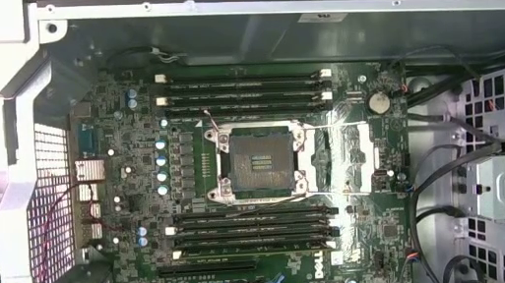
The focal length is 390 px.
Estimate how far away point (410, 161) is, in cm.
37.5
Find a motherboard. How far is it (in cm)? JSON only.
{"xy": [262, 175], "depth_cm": 35.9}
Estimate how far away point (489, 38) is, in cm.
30.2
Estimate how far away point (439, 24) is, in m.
0.253
